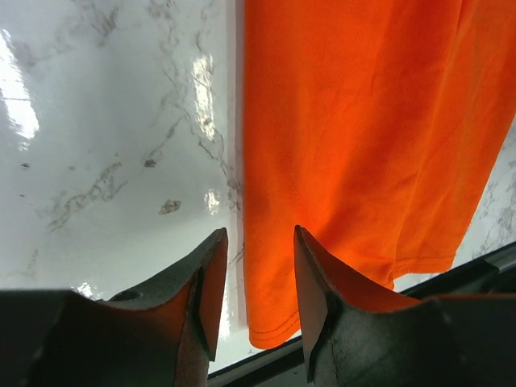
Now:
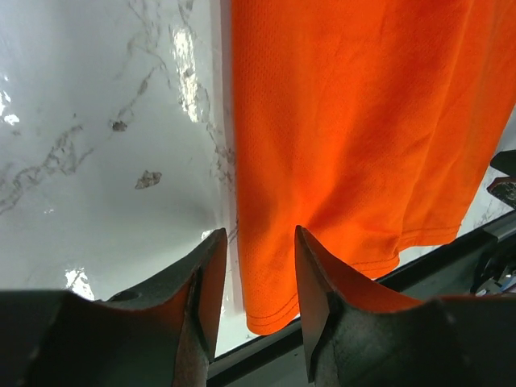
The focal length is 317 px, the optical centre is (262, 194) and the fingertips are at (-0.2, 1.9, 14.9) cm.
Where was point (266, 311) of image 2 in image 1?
[267, 326]
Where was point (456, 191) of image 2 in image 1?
[449, 223]
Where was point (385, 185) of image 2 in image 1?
[378, 216]
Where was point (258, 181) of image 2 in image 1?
[262, 210]
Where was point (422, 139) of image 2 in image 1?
[409, 177]
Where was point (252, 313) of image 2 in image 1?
[254, 328]
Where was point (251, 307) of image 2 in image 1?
[254, 322]
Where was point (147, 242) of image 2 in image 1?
[165, 259]
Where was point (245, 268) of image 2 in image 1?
[249, 286]
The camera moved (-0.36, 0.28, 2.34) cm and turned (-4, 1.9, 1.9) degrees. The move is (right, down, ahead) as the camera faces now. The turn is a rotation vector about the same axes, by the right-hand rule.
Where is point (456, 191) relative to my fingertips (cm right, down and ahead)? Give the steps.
Same point in image 1: (449, 223)
Lens distortion: small
With the camera's turn undone = (449, 223) rotated by (4, -1.9, -1.9) degrees = (435, 195)
Parallax in x = 435 - 456 = -21 px
Pixels from centre = 435 - 262 = 173 px
Depth = (focal length × move right - pixels from centre × move ahead) / parallax = (317 × (-0.36) - 173 × 2.34) / (-21) = (-114.12 - 404.82) / (-21) = -518.94 / (-21) = 24.7 cm
Right of the camera ≈ 15.3 cm
Down from the camera ≈ -0.3 cm
Offset = (right, down, depth) - fingertips = (15.3, -0.3, 24.7) - (-0.2, 1.9, 14.9) = (15.5, -2.2, 9.8) cm
Between the fingers? no
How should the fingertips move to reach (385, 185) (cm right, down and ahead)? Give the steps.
Same point in image 1: (378, 216)
Lens distortion: small
With the camera's turn undone = (378, 216) rotated by (4, -1.9, -1.9) degrees = (366, 190)
Parallax in x = 366 - 385 = -19 px
Pixels from centre = 366 - 262 = 104 px
Depth = (focal length × move right - pixels from centre × move ahead) / parallax = (317 × (-0.36) - 104 × 2.34) / (-19) = (-114.12 - 243.36) / (-19) = -357.48 / (-19) = 18.8 cm
Right of the camera = (x - centre x) × depth / focal length = (385 - 262) × 18.8 / 317 = 7.3 cm
Down from the camera = (y - centre y) × depth / focal length = (185 - 194) × 18.8 / 317 = -0.5 cm
Offset = (right, down, depth) - fingertips = (7.3, -0.5, 18.8) - (-0.2, 1.9, 14.9) = (7.5, -2.4, 3.9) cm
Between the fingers? no
